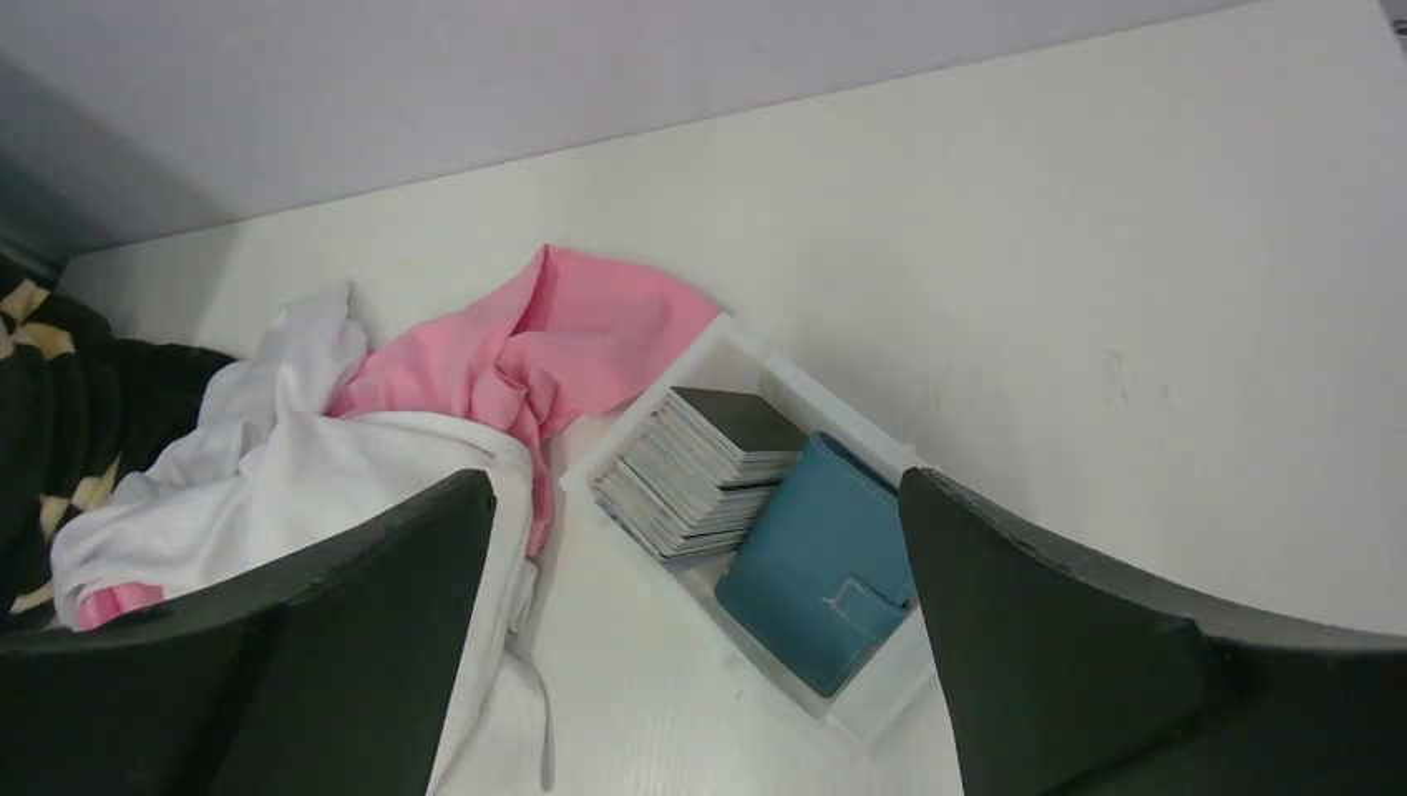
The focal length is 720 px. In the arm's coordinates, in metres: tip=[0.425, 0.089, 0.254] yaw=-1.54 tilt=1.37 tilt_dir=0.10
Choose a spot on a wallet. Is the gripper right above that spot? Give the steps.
Wallet: at (813, 587)
Going straight down, the gripper lands at: (839, 634)
Error right in the image ~ -0.009 m
Error up in the image ~ 0.020 m
Image right, in the arm's axes = (cos(yaw), sin(yaw)) = (cos(-1.54), sin(-1.54)) = (0.031, -1.000)
Image up, in the arm's axes = (-sin(yaw), cos(yaw)) = (1.000, 0.031)
Move = error right * image right + error up * image up = -0.009 * (0.031, -1.000) + 0.020 * (1.000, 0.031) = (0.020, 0.010) m
Target = tip + move = (0.425, 0.089) + (0.020, 0.010) = (0.445, 0.099) m
Length of the move = sqrt(0.020**2 + 0.010**2) = 0.022 m
Lined up (within 0.02 m)? 0.022 >= 0.02, so no
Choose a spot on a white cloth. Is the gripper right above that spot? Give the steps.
White cloth: at (281, 473)
Going straight down, the gripper lands at: (839, 634)
Error right in the image ~ -0.295 m
Error up in the image ~ 0.092 m
Image right, in the arm's axes = (cos(yaw), sin(yaw)) = (cos(-1.54), sin(-1.54)) = (0.031, -1.000)
Image up, in the arm's axes = (-sin(yaw), cos(yaw)) = (1.000, 0.031)
Move = error right * image right + error up * image up = -0.295 * (0.031, -1.000) + 0.092 * (1.000, 0.031) = (0.083, 0.298) m
Target = tip + move = (0.425, 0.089) + (0.083, 0.298) = (0.508, 0.387) m
Length of the move = sqrt(0.083**2 + 0.298**2) = 0.309 m
Lined up (within 0.02 m)? 0.309 >= 0.02, so no
